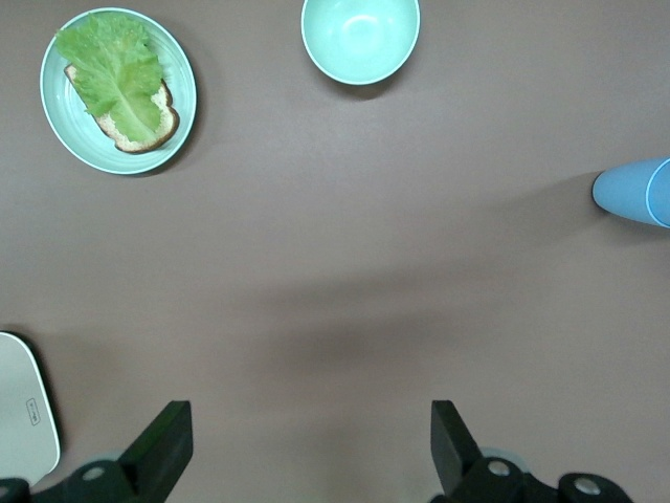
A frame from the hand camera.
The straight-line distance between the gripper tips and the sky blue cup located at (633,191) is 43.5 cm.
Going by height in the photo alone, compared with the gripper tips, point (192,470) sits lower.
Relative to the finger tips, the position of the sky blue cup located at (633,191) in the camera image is higher.
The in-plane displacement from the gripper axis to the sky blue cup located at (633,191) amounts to 32.2 cm right and 10.7 cm up.
